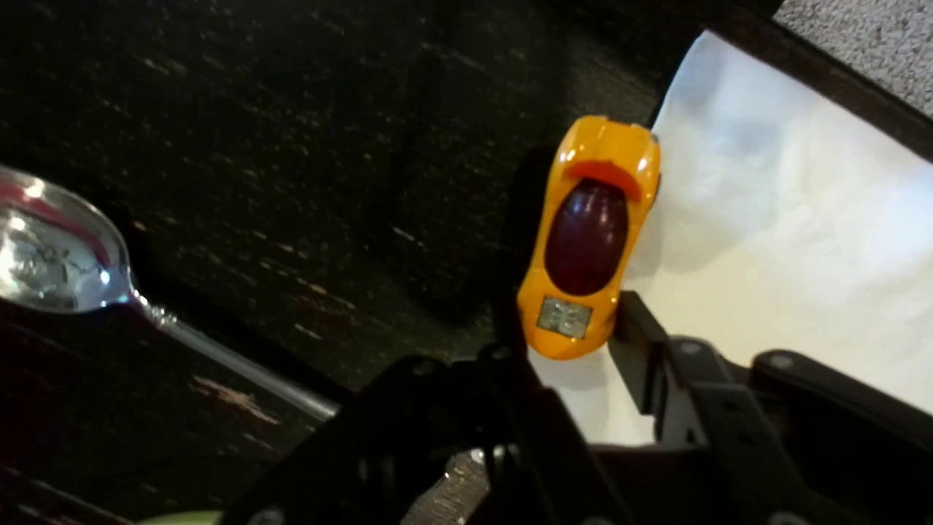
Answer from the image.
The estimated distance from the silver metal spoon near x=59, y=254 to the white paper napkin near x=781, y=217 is 0.232 m.
